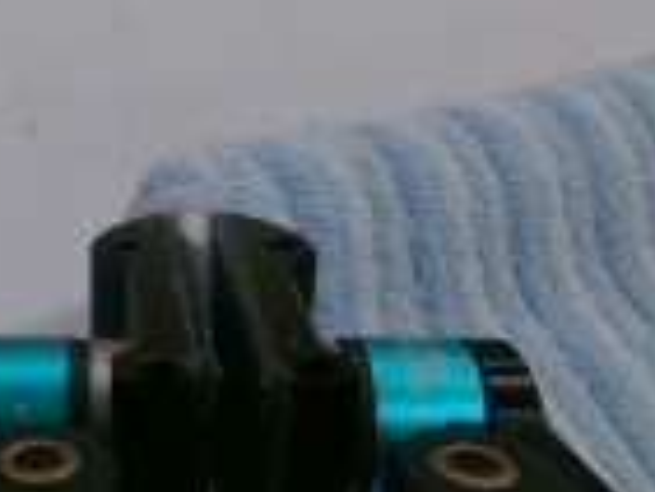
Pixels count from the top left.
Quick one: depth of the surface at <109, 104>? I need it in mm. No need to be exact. 198 mm.
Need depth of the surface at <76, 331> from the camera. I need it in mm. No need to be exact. 155 mm.
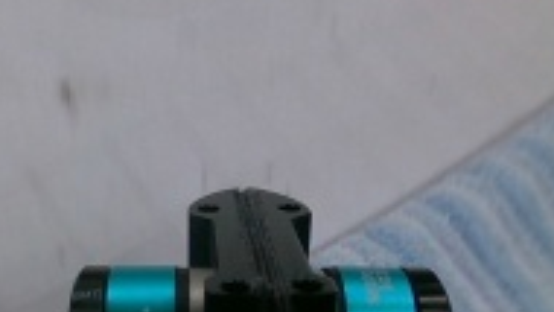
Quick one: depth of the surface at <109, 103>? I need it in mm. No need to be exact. 153 mm.
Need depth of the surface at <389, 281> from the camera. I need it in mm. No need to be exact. 88 mm.
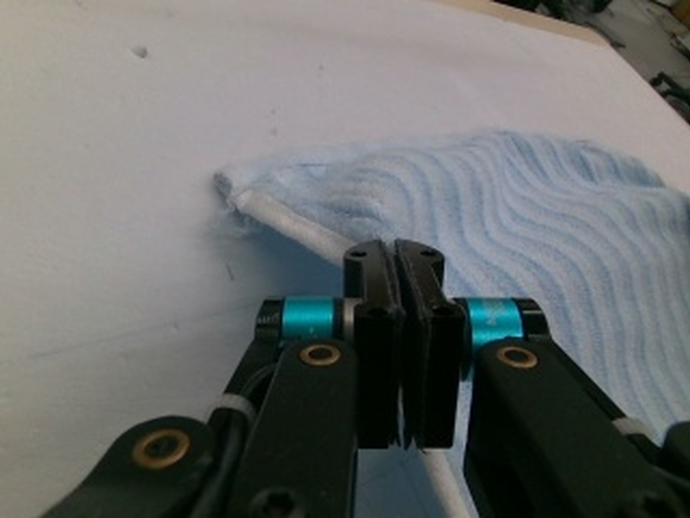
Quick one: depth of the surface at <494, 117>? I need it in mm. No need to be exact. 282 mm.
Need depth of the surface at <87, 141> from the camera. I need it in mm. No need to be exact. 144 mm.
